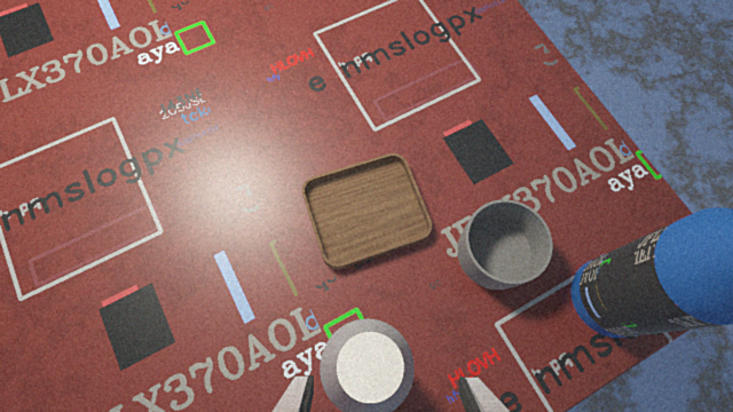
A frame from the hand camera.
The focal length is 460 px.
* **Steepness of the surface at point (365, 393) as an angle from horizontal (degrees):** 0
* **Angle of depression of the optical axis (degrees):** 70
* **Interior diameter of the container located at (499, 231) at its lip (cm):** 6.1
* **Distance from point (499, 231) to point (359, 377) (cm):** 21.8
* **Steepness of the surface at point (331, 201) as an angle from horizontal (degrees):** 0
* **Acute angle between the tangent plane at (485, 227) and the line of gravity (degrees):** 90
